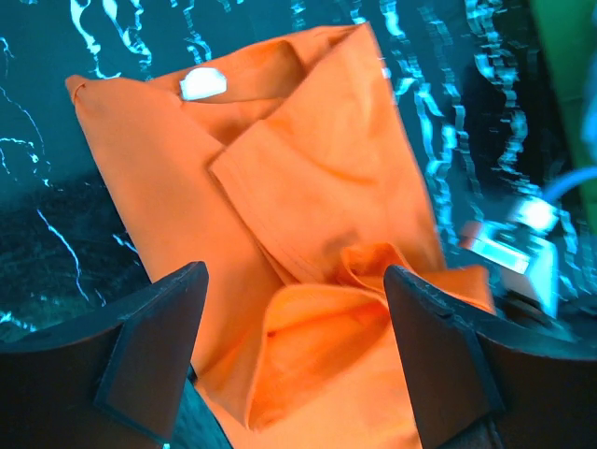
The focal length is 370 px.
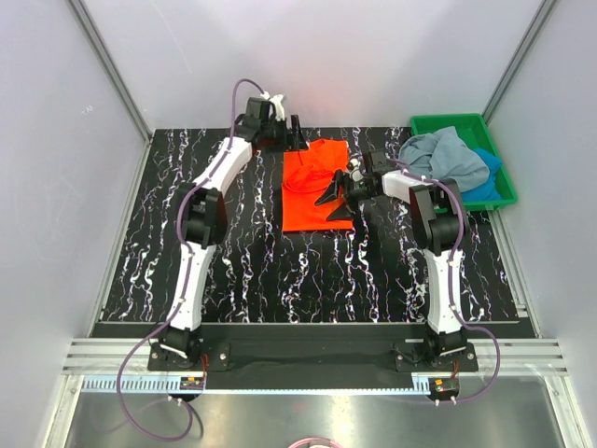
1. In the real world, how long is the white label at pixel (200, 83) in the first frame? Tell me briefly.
Roughly 1.1 inches.
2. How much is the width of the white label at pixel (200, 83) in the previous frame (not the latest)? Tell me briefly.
I'd say 0.8 inches.
